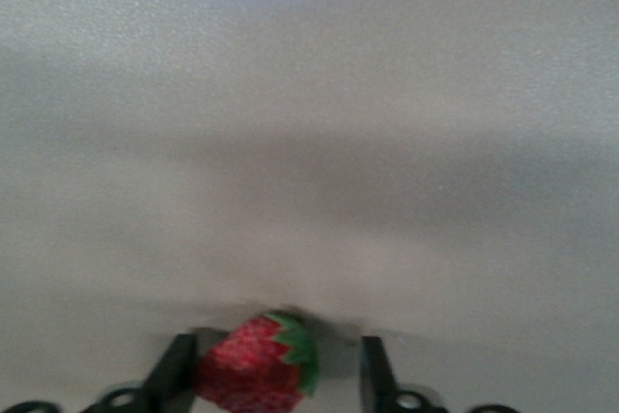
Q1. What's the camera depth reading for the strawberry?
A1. 13.6cm

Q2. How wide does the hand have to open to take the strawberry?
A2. 3.4cm

